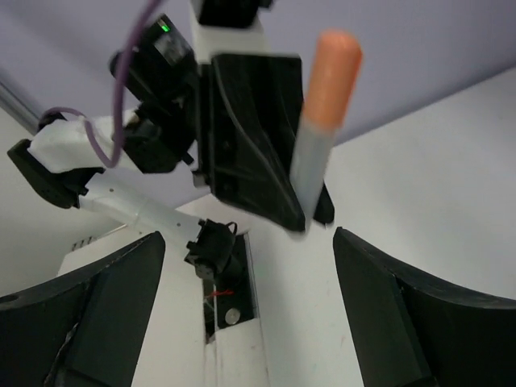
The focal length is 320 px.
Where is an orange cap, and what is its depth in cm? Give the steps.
Location: (337, 60)
Endpoints: (311, 76), (354, 86)
Apparent size = sqrt((354 - 311)**2 + (86 - 76)**2) = 44 px
Actual size ~ 2.1 cm
Depth = focal length * actual size / apparent size = 320 * 2.1 / 44 = 15.3 cm
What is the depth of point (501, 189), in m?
0.53
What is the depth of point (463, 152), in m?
0.61
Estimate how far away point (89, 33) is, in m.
0.59
